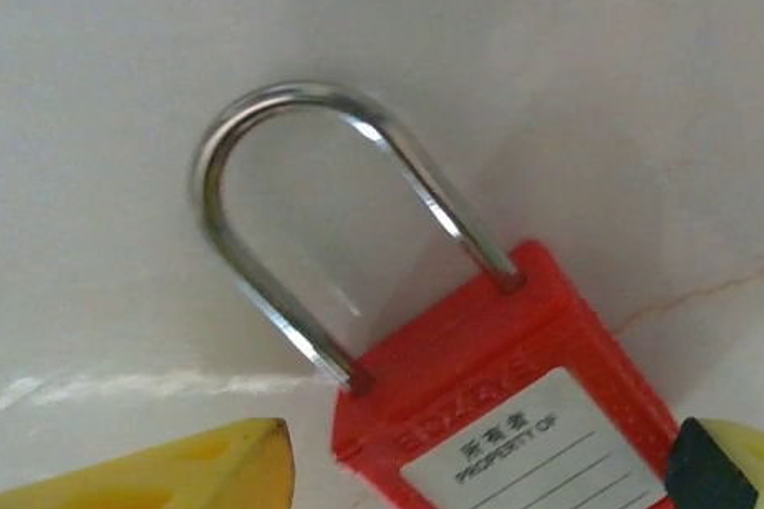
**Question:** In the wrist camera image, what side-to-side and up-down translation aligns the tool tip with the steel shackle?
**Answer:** Left 32 millimetres / up 28 millimetres

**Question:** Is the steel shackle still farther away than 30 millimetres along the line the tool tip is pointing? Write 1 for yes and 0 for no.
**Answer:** 0

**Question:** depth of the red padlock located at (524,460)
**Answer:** 91 millimetres

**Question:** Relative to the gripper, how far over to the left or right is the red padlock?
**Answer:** Right 5 millimetres

